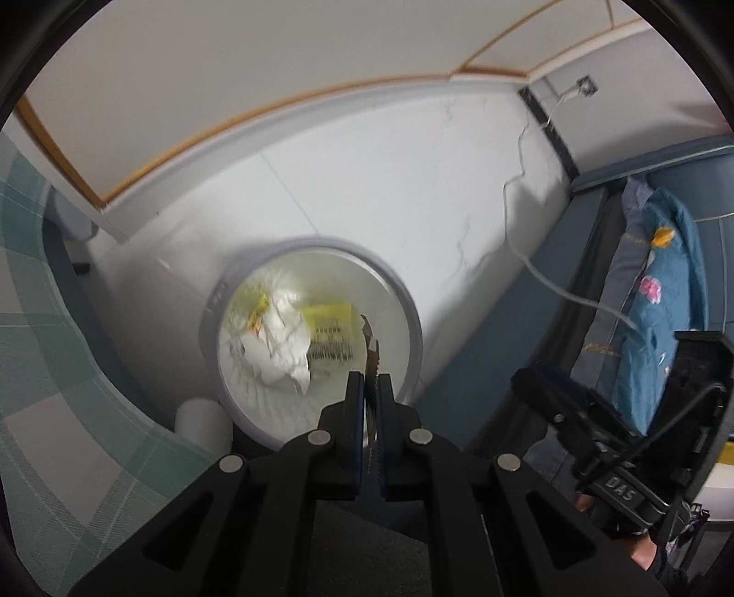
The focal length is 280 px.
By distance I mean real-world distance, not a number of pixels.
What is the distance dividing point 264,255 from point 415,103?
682 mm

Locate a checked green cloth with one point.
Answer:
[41,367]

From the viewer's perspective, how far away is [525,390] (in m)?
0.142

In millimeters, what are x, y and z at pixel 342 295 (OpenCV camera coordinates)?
(-32, -20, 364)

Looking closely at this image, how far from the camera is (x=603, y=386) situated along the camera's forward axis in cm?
27.4

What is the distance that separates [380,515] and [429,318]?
392 millimetres

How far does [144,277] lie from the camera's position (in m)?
0.355

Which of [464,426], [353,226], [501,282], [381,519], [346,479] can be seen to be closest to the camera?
[346,479]

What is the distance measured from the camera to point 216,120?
275mm

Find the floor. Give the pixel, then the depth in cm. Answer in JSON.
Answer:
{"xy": [376, 193], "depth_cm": 54.4}

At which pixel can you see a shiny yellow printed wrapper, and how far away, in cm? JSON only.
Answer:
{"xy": [330, 321], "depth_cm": 41.0}

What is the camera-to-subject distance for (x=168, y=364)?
369 millimetres

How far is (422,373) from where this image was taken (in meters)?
0.570

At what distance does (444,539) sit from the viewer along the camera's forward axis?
0.043 metres

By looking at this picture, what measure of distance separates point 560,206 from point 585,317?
2.717ft

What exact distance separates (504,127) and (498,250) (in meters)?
0.547

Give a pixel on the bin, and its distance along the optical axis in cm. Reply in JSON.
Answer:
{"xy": [413, 331], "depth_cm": 28.7}

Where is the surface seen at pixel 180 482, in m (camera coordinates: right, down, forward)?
(-0.149, 0.137, 0.159)

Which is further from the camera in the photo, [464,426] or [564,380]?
[464,426]

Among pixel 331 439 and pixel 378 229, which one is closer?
pixel 331 439

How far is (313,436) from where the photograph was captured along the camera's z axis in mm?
81
